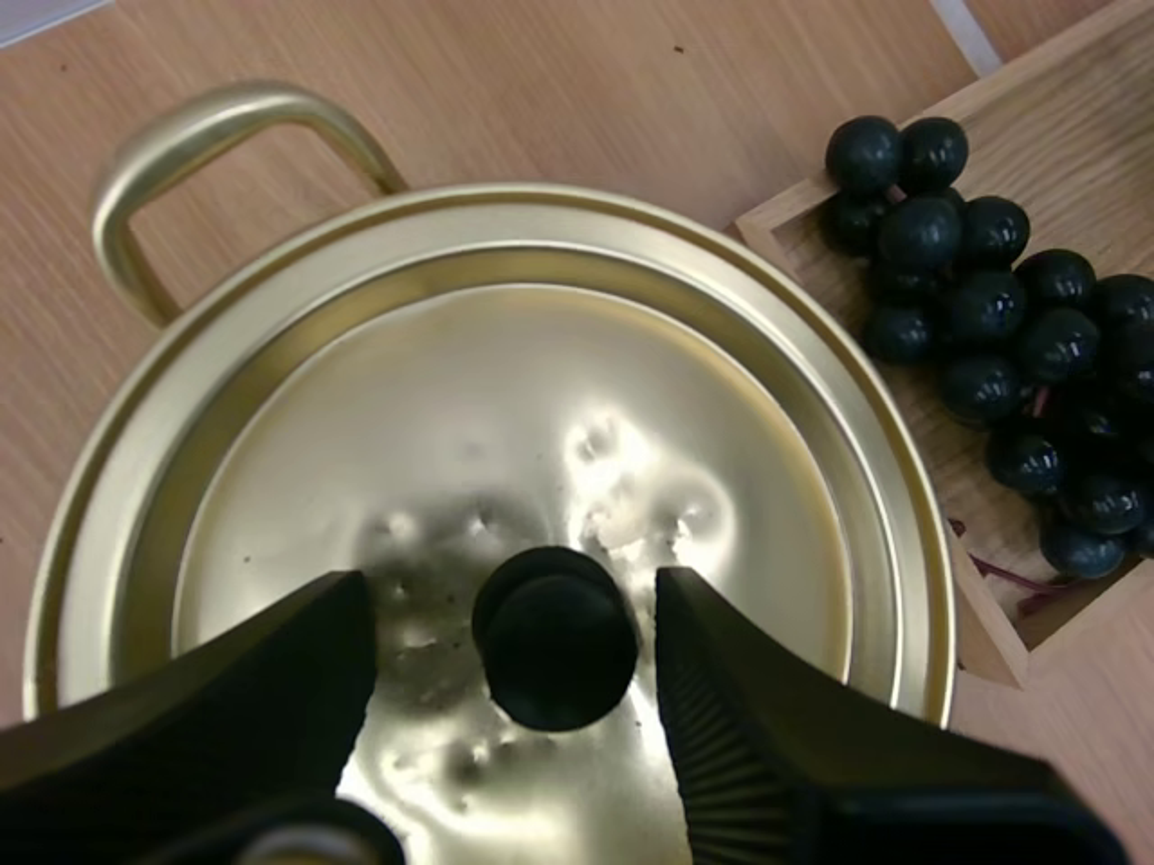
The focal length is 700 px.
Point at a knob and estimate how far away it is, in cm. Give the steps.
Pixel: (554, 638)
Edges: (482, 660), (633, 616)
Size in pixels = √((633 − 482)² + (660 − 616)²) = 157 px
True size ≈ 2.4 cm
Distance from the camera = focal length × true size ÷ size in pixels = 700 × 2.4 ÷ 157 = 10.7 cm
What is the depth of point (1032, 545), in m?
0.225
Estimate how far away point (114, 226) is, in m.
0.113
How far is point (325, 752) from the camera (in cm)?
10.3
